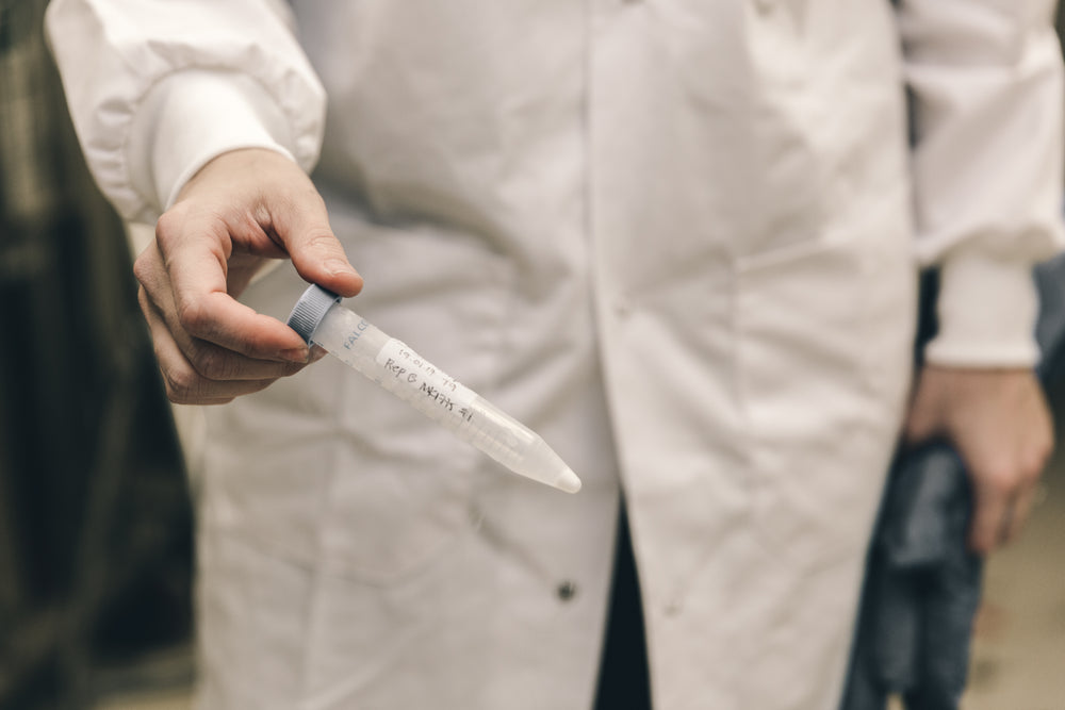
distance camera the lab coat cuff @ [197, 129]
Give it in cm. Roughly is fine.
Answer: 46 centimetres.
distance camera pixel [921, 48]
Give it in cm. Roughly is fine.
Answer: 66 centimetres.
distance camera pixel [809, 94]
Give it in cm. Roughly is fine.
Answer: 59 centimetres.
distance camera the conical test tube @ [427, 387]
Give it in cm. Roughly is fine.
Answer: 44 centimetres.
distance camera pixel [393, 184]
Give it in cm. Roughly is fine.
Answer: 54 centimetres.
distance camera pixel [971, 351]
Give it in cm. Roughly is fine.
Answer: 64 centimetres.
